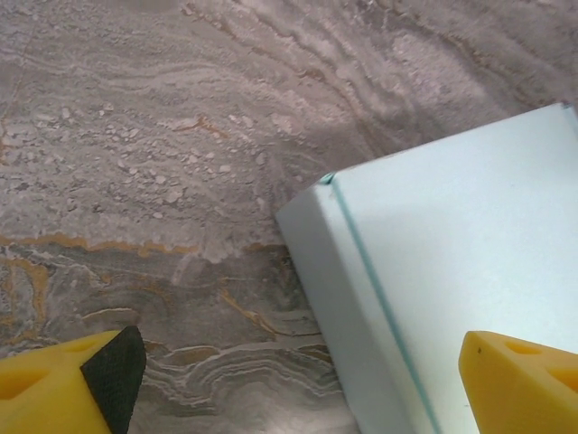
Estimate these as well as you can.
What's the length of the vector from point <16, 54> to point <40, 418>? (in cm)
I get 12.0 cm.
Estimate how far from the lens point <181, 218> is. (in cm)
Estimated at 12.8 cm.
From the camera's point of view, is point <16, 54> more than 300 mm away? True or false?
False
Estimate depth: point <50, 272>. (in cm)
I'd say 10.8 cm.
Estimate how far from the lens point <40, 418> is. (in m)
That's 0.059 m.
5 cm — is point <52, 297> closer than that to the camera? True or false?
False
